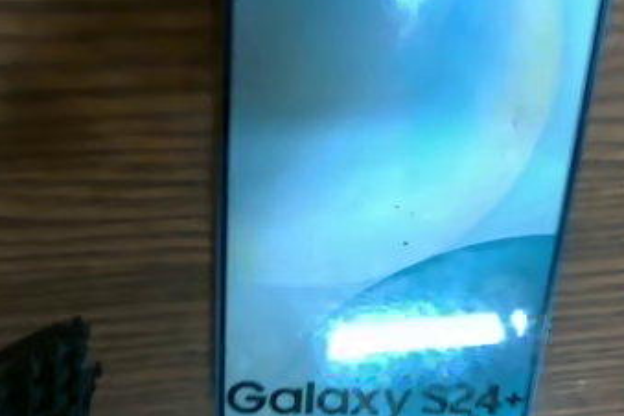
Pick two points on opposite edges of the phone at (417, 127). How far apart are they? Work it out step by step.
Real span ≈ 7.6 cm
Edges: (224, 123), (581, 132)
Span in the image = √((581 − 224)² + (132 − 123)²) = 357 px
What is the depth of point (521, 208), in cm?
13.3
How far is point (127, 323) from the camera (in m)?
0.14
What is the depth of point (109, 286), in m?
0.14
